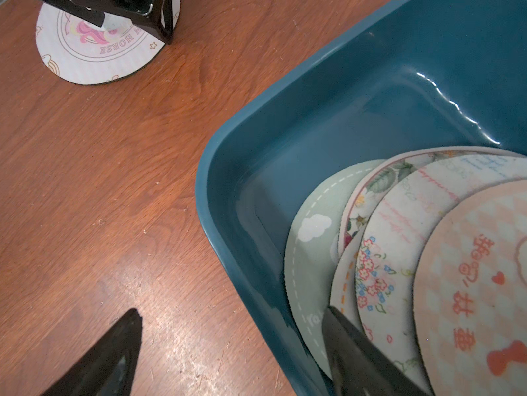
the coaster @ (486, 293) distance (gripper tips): 159 millimetres
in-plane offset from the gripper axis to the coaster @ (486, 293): right: 153 millimetres and down: 22 millimetres
